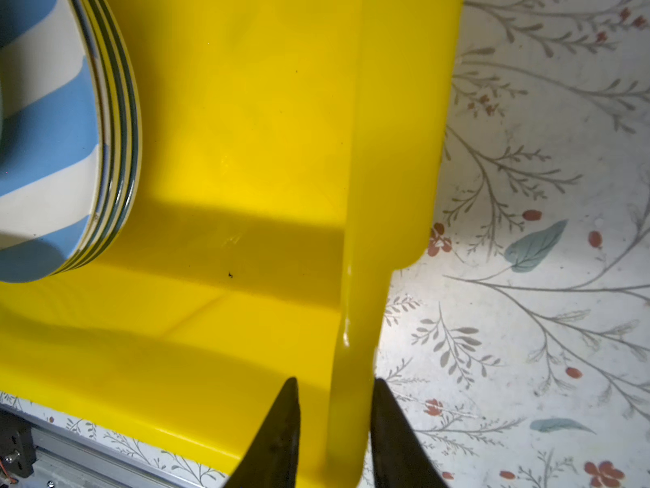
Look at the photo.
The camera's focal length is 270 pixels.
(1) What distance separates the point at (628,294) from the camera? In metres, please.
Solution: 0.133 m.
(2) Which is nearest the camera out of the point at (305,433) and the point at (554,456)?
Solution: The point at (305,433).
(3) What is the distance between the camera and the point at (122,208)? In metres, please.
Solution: 0.165 m.
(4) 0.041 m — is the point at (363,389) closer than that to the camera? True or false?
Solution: False.
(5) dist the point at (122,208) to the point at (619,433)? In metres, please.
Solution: 0.307 m.
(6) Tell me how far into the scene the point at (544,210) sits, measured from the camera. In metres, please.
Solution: 0.135 m.
